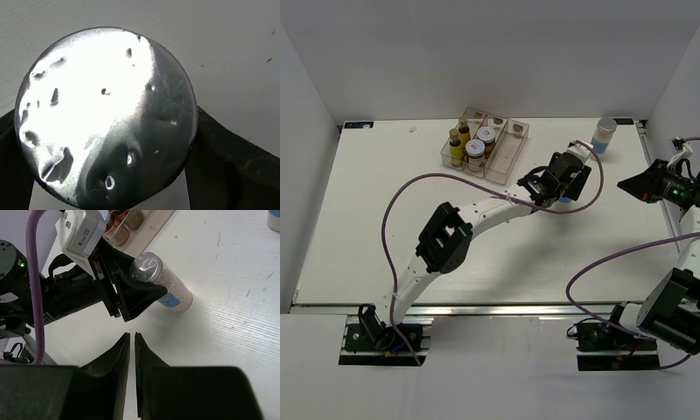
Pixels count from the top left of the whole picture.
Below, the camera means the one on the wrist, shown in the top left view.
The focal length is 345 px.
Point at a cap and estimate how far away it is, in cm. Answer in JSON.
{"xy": [104, 118], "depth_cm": 10.1}
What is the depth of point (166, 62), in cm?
10.7
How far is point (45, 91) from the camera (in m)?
0.104
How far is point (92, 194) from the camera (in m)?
0.098
